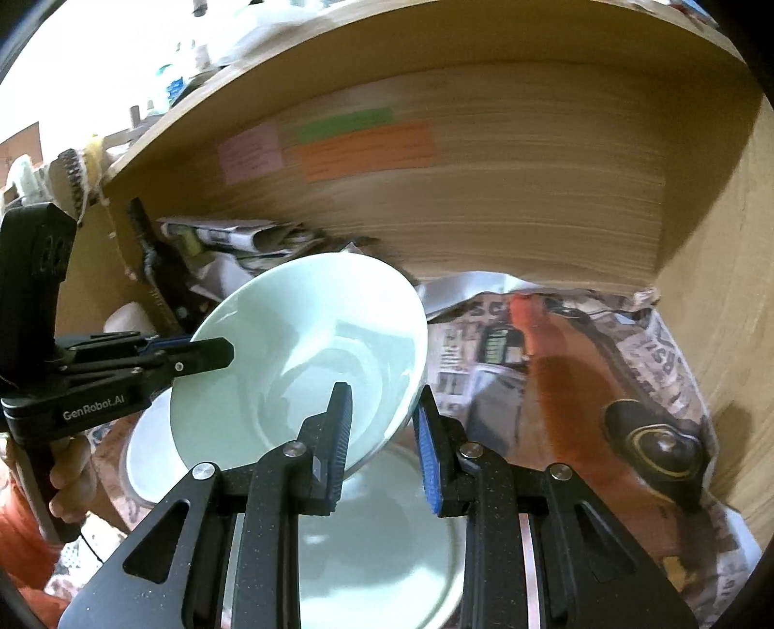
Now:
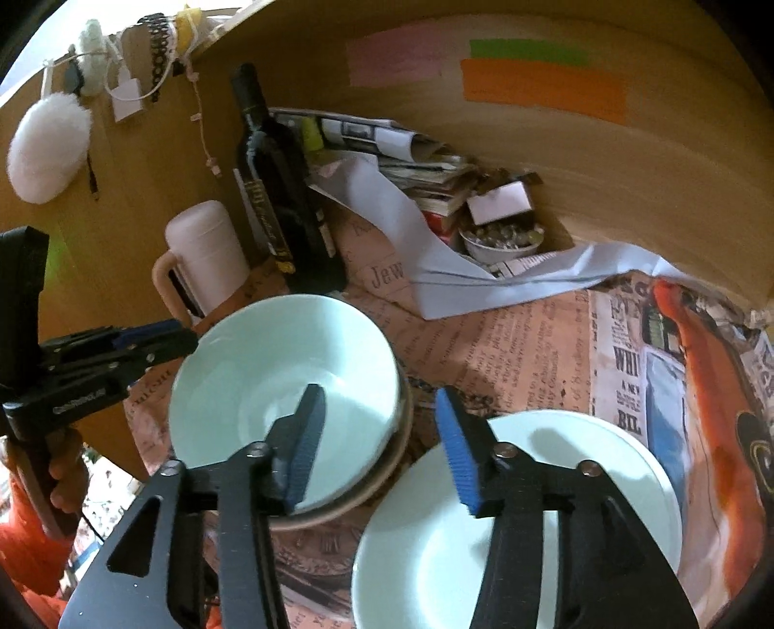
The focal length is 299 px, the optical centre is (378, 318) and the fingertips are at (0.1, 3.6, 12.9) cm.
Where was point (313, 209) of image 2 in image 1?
[197, 304]
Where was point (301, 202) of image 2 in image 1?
[189, 300]
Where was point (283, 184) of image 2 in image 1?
[174, 289]
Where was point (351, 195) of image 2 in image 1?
[225, 286]
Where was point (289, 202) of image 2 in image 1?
[181, 302]
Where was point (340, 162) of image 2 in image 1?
[210, 264]
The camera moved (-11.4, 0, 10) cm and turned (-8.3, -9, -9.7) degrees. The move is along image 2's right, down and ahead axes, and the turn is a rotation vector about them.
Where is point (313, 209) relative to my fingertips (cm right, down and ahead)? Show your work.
In image 1: (197, 304)
Lens distortion: too large to triangulate
Depth ≈ 28.1 cm
Right of the camera ≈ -6.5 cm
Down from the camera ≈ -11.0 cm
Offset = (right, down, depth) - fingertips = (-6.5, -11.0, 28.1) - (0.1, 3.6, 12.9) = (-6.6, -14.6, 15.2) cm
Between the fingers? no
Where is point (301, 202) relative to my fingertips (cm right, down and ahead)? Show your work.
In image 1: (189, 300)
Lens distortion: too large to triangulate
Depth ≈ 26.7 cm
Right of the camera ≈ -7.4 cm
Down from the camera ≈ -11.3 cm
Offset = (right, down, depth) - fingertips = (-7.4, -11.3, 26.7) - (0.1, 3.6, 12.9) = (-7.5, -14.9, 13.8) cm
Between the fingers? no
